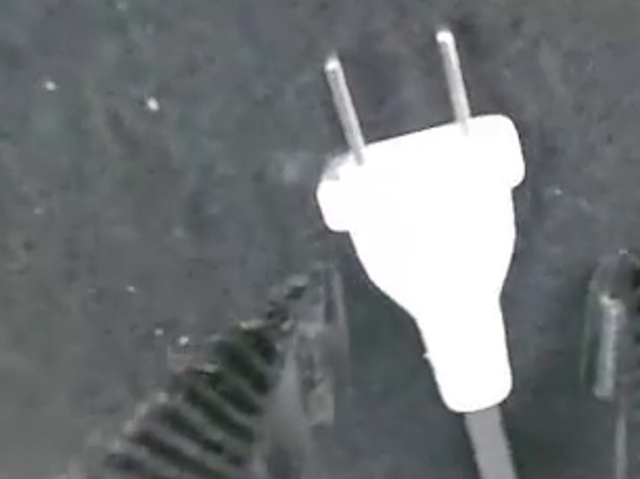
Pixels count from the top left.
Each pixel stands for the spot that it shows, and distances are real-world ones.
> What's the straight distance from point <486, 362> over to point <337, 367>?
1.9 centimetres.
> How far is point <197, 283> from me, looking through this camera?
12.7 centimetres.
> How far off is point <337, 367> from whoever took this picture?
12.6 centimetres.
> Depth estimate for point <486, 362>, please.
12.2 centimetres.
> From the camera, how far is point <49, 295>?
12.9 centimetres.
